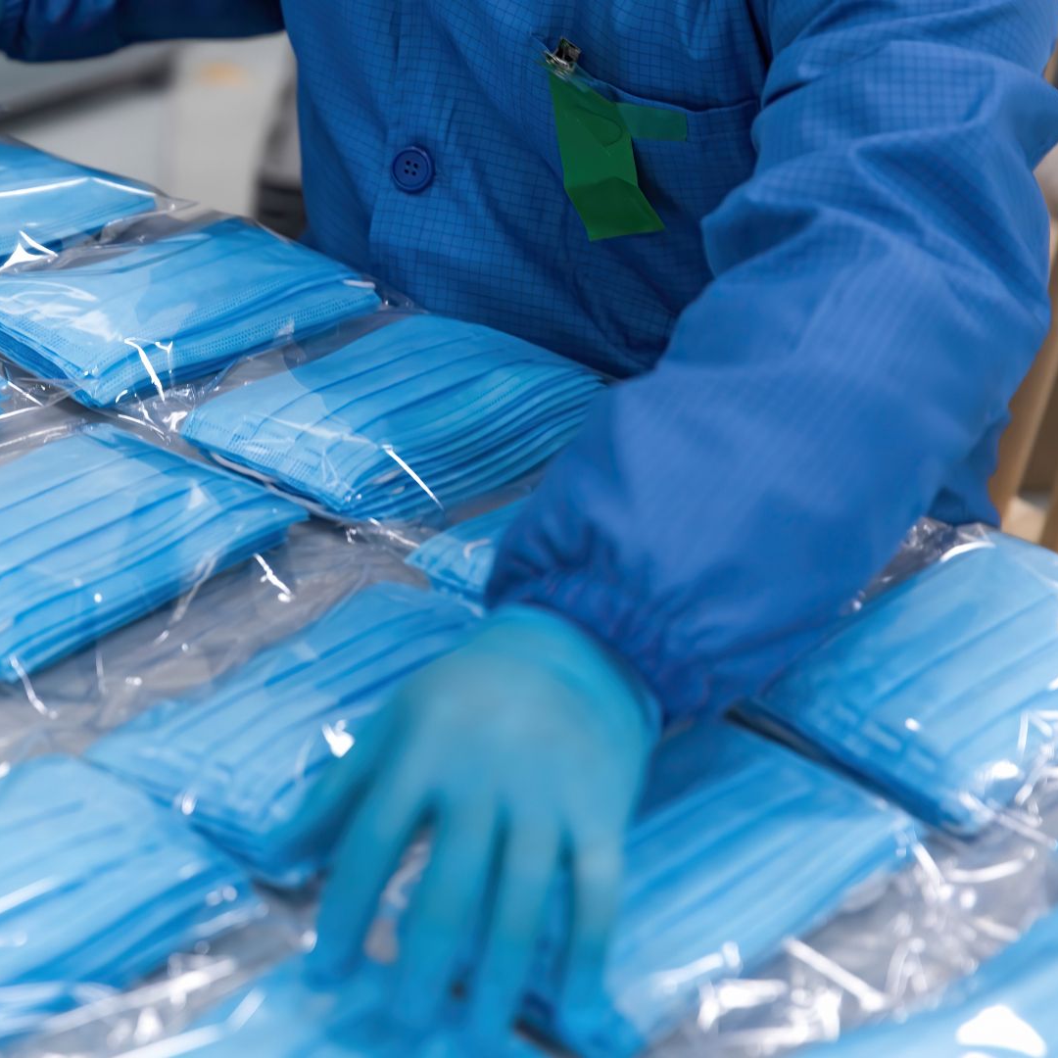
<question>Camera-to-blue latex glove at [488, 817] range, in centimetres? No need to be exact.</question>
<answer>85</answer>
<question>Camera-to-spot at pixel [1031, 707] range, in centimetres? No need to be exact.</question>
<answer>97</answer>
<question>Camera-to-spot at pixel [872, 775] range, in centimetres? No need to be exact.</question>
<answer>97</answer>
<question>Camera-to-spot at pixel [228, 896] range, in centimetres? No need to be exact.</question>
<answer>89</answer>
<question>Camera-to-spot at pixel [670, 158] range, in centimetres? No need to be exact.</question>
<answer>122</answer>
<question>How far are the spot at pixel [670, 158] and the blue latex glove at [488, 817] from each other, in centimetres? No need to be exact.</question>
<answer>47</answer>
